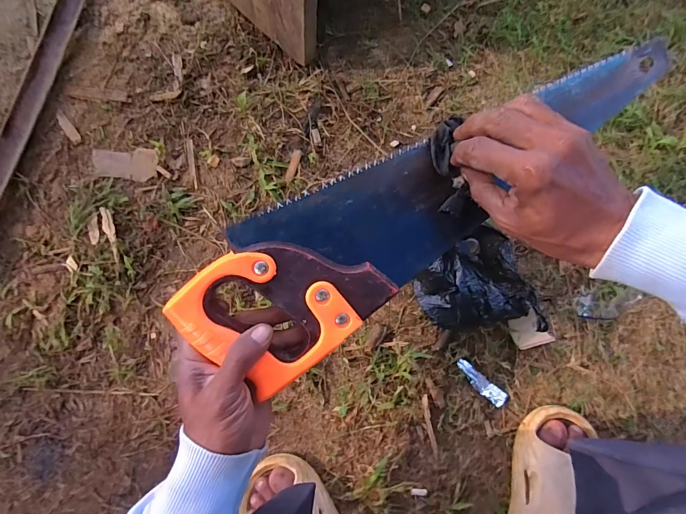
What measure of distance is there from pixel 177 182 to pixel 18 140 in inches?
8.79

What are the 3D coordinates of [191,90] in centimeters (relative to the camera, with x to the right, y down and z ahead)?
(-23.2, -25.7, 58.6)

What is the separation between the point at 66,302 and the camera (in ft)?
1.788

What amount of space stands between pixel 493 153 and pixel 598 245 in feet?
0.308

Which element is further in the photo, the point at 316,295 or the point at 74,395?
the point at 74,395

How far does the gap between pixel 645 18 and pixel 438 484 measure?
2.550ft

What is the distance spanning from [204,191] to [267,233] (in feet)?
1.025

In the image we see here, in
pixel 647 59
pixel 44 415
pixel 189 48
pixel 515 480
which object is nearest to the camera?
pixel 647 59

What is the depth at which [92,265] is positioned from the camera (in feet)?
1.796

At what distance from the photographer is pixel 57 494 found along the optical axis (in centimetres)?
51.2

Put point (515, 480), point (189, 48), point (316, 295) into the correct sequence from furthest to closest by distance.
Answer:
point (189, 48) → point (515, 480) → point (316, 295)

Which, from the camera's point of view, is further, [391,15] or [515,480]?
[391,15]

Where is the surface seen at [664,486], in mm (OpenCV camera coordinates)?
(279, 200, 301)

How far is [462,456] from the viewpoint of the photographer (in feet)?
1.645

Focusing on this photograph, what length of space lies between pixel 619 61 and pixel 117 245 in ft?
2.116

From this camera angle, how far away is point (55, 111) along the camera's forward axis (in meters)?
0.570

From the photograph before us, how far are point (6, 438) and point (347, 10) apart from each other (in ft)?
2.640

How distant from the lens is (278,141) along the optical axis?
22.50 inches

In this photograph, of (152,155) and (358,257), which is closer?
(358,257)

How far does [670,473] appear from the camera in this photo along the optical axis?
0.297m

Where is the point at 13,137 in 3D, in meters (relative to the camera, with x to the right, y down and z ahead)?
(-0.468, -0.169, 0.552)

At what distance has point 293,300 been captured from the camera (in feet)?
0.983

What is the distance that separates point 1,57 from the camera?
575 millimetres
